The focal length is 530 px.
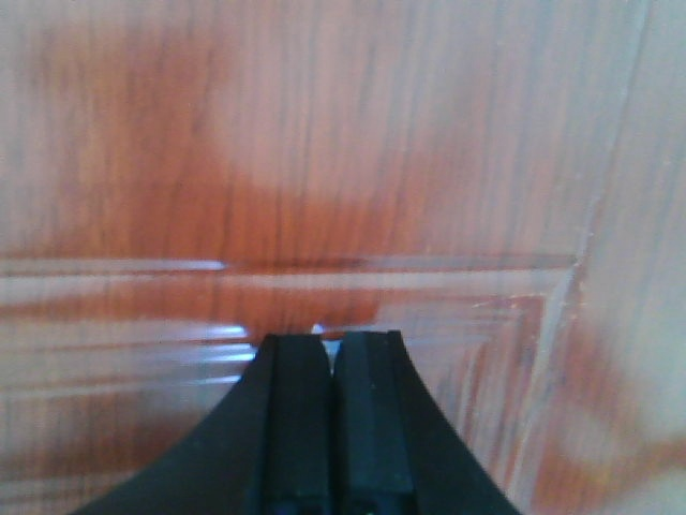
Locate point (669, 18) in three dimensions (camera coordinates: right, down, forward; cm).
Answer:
(7.3, -4.6, 11.5)

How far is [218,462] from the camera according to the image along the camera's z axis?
0.066m

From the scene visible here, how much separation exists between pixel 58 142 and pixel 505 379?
117 millimetres

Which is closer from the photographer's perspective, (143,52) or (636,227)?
(143,52)

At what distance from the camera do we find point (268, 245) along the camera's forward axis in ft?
0.370

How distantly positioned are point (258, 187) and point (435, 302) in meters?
0.050

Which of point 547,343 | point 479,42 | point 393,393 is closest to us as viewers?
point 393,393

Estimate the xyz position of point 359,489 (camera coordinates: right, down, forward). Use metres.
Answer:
(0.004, 0.034, 0.071)

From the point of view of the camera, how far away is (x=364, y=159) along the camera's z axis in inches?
4.39

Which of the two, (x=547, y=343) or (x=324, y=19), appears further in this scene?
(x=547, y=343)

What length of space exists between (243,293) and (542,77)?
0.079 meters

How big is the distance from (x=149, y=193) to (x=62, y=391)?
0.156 feet

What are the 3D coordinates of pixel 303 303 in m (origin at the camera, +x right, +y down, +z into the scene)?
(-0.006, 0.016, 0.118)

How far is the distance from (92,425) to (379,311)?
0.069 m

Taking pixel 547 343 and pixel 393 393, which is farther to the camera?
pixel 547 343

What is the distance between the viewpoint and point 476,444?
142mm

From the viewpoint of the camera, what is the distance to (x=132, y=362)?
0.115 m

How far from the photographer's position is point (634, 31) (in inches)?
4.50

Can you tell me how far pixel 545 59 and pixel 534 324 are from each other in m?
0.064

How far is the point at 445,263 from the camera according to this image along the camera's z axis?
0.401ft

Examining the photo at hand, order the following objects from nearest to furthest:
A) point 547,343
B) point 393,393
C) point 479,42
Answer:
point 393,393, point 479,42, point 547,343

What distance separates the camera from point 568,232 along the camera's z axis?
0.127 metres

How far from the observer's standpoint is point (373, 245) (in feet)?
0.386
